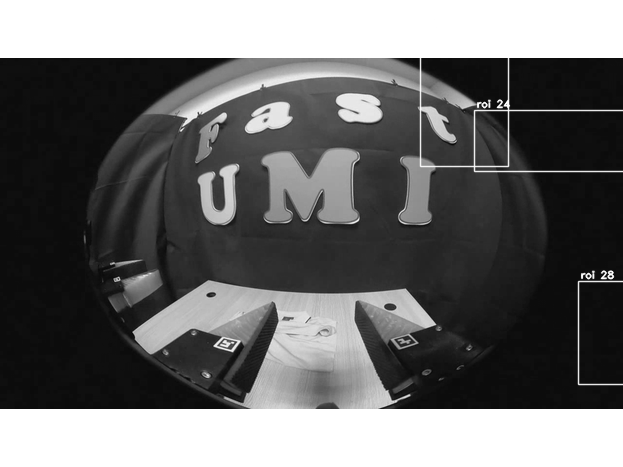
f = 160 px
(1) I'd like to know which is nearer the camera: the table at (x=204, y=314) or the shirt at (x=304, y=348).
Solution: the shirt
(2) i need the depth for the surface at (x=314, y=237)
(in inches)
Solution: approx. 22.6 in
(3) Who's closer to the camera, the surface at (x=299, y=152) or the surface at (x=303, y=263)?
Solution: the surface at (x=299, y=152)
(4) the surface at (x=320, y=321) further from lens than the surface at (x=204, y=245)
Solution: no
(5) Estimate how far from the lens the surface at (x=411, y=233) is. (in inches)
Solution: approx. 20.5 in
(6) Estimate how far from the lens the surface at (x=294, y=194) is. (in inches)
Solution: approx. 21.2 in
